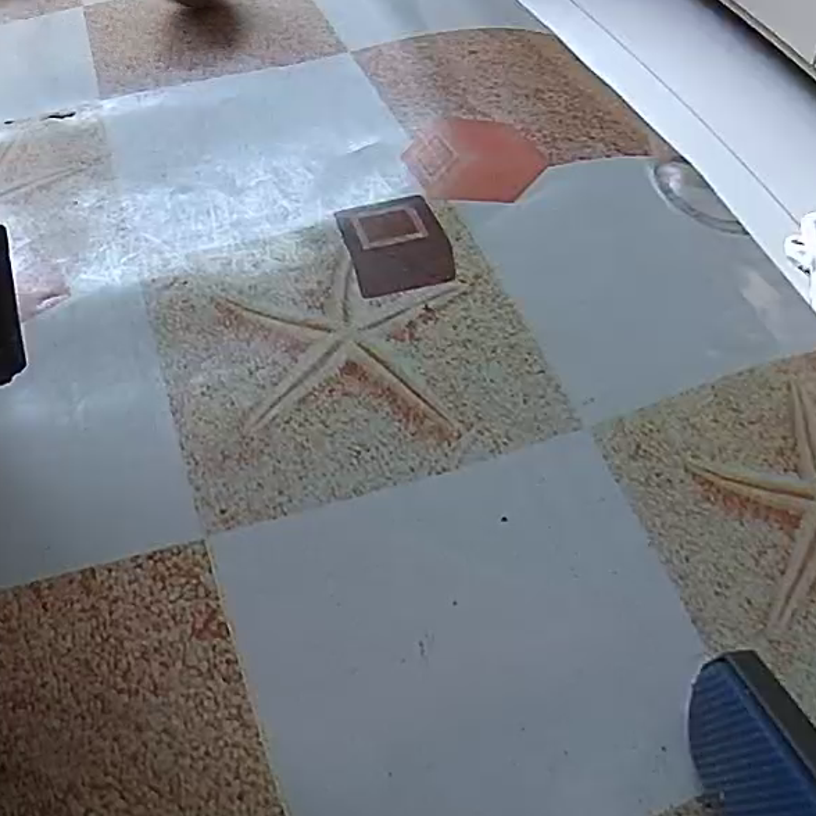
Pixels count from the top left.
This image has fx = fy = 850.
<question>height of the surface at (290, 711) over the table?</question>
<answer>0.0 inches</answer>
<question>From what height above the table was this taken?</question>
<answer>4.5 inches</answer>
